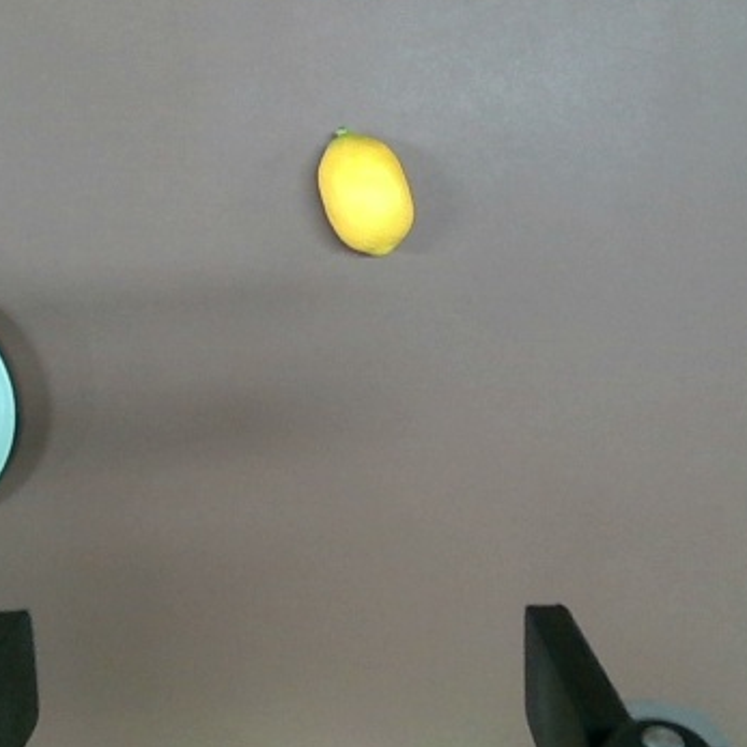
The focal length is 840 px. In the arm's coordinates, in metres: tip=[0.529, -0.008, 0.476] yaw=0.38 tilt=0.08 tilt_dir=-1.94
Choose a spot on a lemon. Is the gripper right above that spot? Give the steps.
Lemon: pixel (362, 184)
Going straight down, the gripper lands at: (349, 287)
Offset right in the image ≈ 0.011 m
Offset up in the image ≈ 0.079 m
Image right, in the arm's axes = (cos(yaw), sin(yaw)) = (cos(0.38), sin(0.38)) = (0.929, 0.371)
Image up, in the arm's axes = (-sin(yaw), cos(yaw)) = (-0.371, 0.929)
Move = offset right × image right + offset up × image up = 0.011 × (0.929, 0.371) + 0.079 × (-0.371, 0.929) = (-0.019, 0.077) m
Target = tip + move = (0.529, -0.008) + (-0.019, 0.077) = (0.510, 0.069) m
Length of the move = √((-0.019)² + 0.077²) = 0.079 m
Lined up (within 0.02 m)? 0.079 ≥ 0.02, so no
